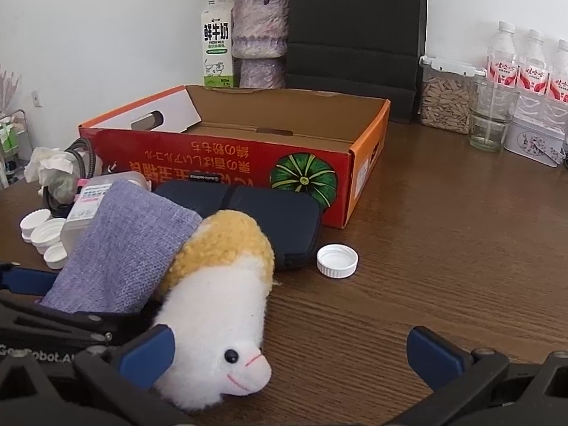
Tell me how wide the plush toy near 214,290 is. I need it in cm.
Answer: 5.5 centimeters
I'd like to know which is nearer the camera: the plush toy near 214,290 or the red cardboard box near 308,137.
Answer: the plush toy
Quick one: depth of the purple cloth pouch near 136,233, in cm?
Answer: 20.9 centimeters
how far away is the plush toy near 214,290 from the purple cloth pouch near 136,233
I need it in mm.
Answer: 72 millimeters
